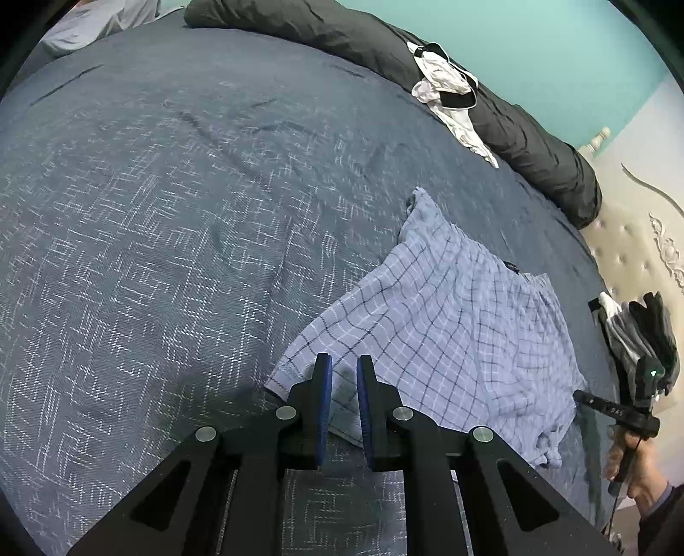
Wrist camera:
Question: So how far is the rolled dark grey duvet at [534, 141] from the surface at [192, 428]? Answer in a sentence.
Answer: The distance is about 1133mm.

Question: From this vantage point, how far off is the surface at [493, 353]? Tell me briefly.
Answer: Close to 199mm.

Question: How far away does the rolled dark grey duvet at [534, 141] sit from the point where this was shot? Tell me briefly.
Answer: Maybe 660mm.

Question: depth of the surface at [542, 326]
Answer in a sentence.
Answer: It's roughly 261mm from the lens.

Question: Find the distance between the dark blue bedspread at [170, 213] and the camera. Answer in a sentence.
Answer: I'd say 130mm.

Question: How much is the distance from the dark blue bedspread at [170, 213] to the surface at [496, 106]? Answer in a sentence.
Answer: It's about 987mm.

